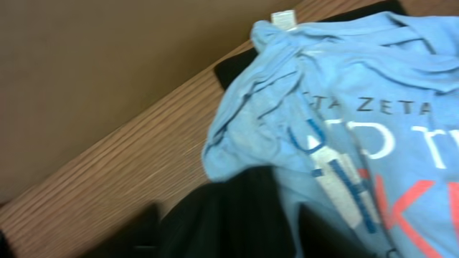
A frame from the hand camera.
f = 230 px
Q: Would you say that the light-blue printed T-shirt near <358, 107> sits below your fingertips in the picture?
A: No.
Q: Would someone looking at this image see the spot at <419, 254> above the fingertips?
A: No.
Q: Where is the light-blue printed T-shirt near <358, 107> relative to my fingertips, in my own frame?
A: Move 10.9 centimeters right, 0.7 centimeters up and 11.1 centimeters forward.
